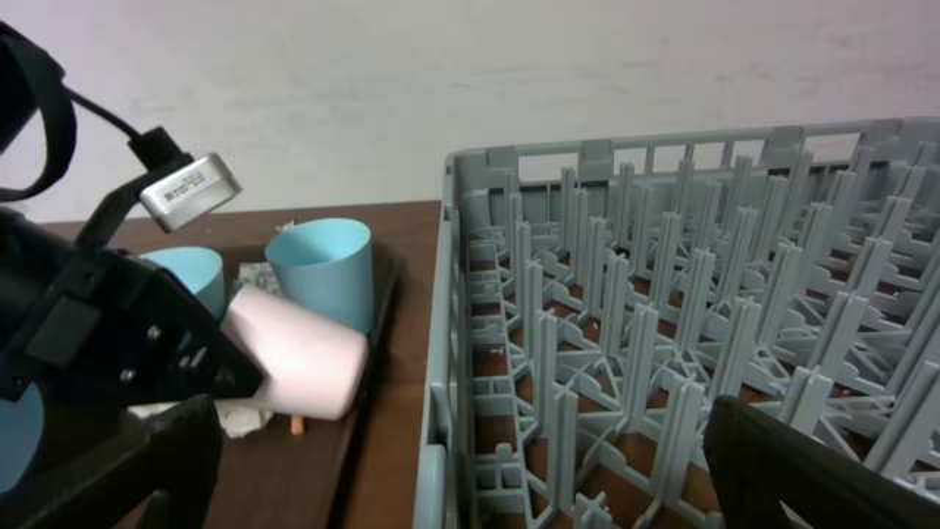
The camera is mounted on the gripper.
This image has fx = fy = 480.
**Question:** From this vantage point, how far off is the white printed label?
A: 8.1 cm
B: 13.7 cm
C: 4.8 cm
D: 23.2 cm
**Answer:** D: 23.2 cm

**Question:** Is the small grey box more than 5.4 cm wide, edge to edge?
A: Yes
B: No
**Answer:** B: No

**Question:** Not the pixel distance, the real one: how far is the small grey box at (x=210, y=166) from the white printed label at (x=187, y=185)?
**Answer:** 1.5 cm

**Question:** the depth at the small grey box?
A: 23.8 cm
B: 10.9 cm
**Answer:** A: 23.8 cm

